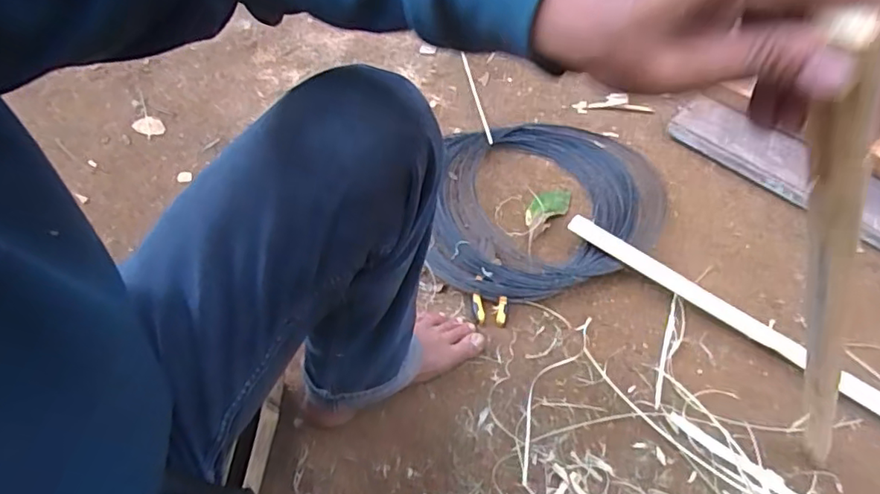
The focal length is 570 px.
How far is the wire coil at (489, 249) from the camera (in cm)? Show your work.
Opposite edges: (435, 211), (666, 211)
True size ≈ 35.8 cm
Apparent size = 666 - 435 = 231 px
Distance from the camera = focal length × true size / apparent size = 570 × 35.8 / 231 = 88.3 cm
